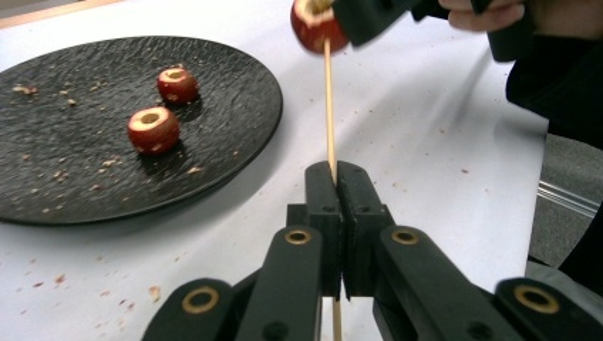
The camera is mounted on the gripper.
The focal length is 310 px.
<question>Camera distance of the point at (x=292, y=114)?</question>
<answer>25.2 cm</answer>
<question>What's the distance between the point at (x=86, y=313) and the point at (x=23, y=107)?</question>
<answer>16.2 cm</answer>
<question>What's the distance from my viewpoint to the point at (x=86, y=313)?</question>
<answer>13.5 cm</answer>
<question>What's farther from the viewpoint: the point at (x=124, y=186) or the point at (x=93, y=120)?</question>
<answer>the point at (x=93, y=120)</answer>
